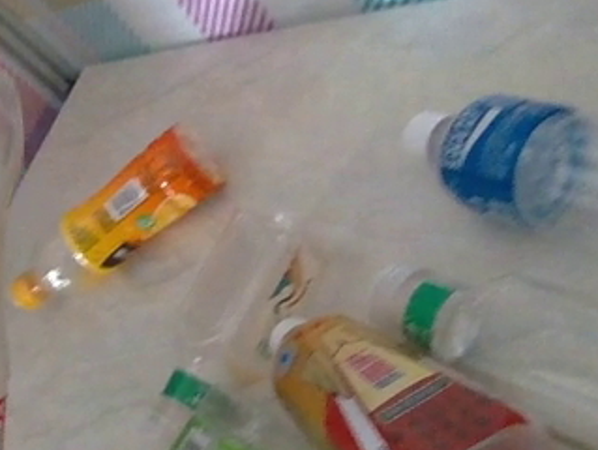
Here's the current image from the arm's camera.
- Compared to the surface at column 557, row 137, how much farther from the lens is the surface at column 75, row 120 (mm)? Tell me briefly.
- The gap is 397 mm.
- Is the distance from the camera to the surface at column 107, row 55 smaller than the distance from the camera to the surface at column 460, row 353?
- no
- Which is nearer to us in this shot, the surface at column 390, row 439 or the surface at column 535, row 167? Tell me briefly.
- Should be the surface at column 390, row 439.
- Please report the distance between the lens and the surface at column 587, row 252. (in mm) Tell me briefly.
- I'd say 406 mm.
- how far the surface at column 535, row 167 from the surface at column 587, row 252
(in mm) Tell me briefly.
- My estimate is 54 mm.
